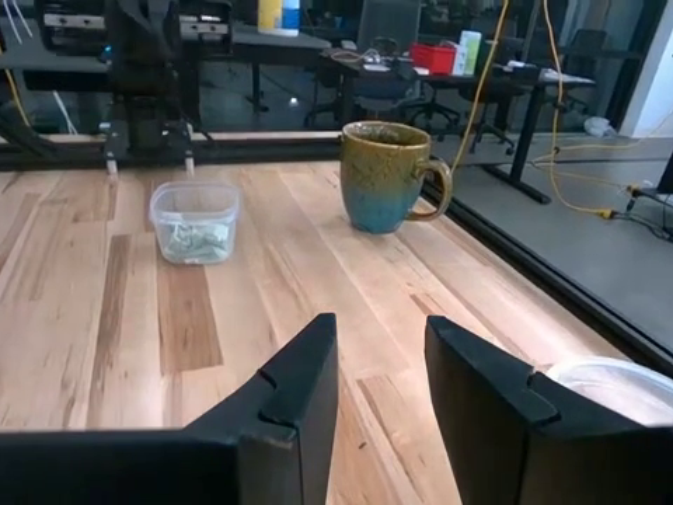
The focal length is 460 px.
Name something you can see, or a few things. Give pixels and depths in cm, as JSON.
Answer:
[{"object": "brown mug", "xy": [389, 177], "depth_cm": 48.9}]

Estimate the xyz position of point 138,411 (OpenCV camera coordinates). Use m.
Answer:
(-0.126, 0.101, 0.290)

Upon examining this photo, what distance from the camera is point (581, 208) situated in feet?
9.66

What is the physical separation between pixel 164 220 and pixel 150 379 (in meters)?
0.15

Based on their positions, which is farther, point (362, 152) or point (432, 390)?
point (362, 152)

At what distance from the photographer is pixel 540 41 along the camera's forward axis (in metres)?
3.57

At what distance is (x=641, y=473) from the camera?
0.130 feet

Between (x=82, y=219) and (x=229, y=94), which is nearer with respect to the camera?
(x=82, y=219)

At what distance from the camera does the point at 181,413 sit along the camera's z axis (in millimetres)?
291

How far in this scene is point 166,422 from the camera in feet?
0.93

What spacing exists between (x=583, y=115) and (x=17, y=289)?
5.11 metres

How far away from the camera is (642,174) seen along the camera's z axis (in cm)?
367.5

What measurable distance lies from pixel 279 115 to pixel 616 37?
125.53 inches

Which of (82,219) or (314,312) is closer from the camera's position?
(314,312)

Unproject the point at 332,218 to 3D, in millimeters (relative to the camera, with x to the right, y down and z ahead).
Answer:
(-4, -43, 571)

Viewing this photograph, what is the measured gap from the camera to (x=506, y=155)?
12.361 feet

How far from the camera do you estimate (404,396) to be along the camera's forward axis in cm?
32.0

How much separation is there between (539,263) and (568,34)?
4.48 meters
